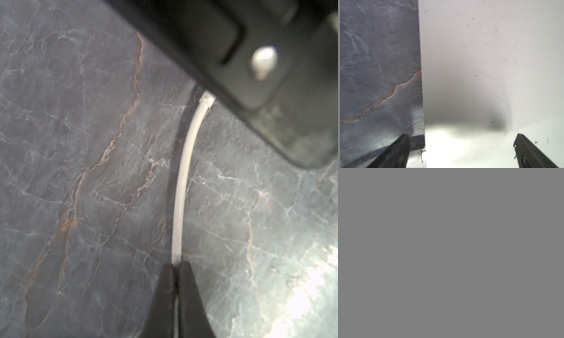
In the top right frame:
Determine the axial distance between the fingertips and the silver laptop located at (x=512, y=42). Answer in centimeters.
About 3.6 cm.

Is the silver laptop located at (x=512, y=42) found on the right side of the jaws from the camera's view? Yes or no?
yes

